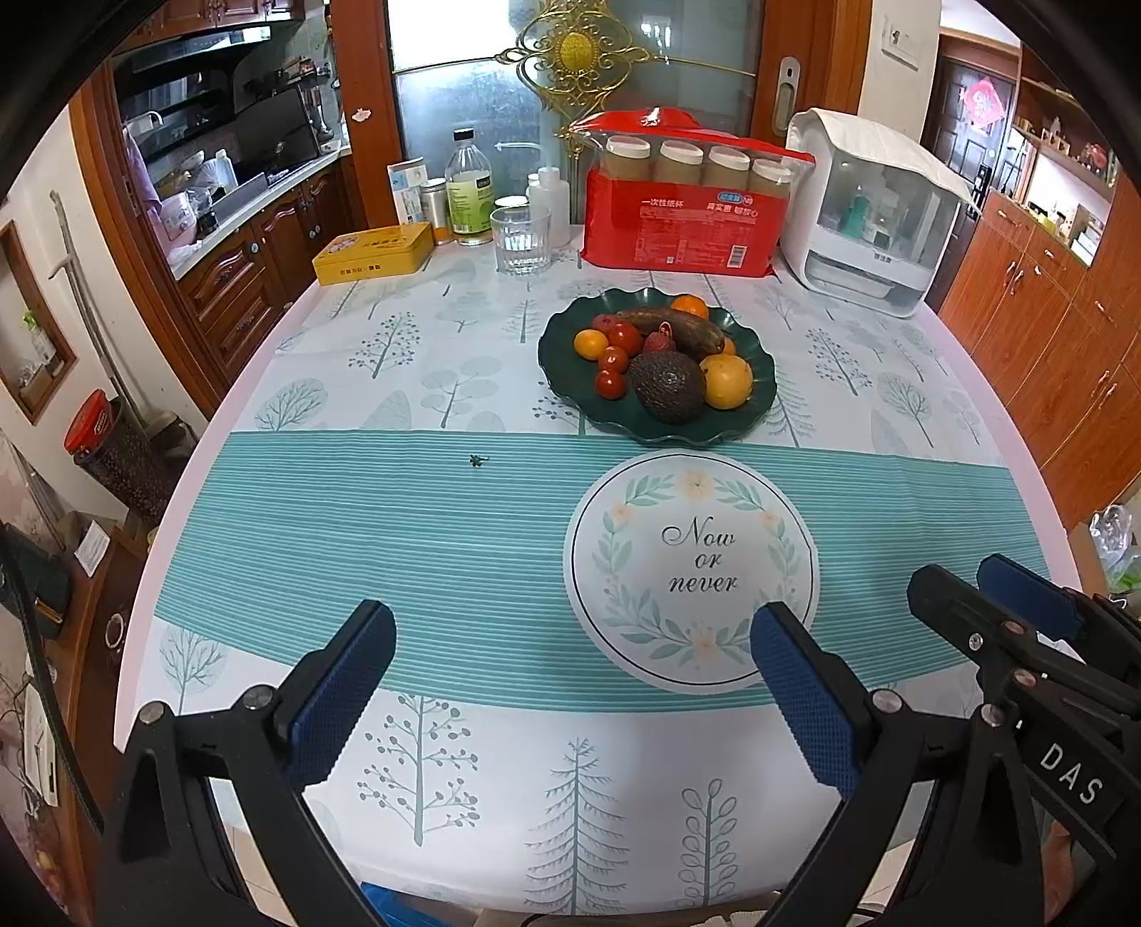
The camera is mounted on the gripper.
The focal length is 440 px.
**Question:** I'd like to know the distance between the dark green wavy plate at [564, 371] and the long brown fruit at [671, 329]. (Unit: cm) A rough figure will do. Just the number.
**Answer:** 12

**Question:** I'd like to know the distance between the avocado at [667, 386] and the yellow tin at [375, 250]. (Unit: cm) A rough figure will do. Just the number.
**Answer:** 50

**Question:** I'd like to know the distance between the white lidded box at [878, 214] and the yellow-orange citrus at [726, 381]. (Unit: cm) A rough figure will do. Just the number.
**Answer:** 45

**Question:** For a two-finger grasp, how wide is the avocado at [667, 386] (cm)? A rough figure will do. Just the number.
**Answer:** 6

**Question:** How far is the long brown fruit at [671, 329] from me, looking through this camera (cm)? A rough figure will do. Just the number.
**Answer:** 42

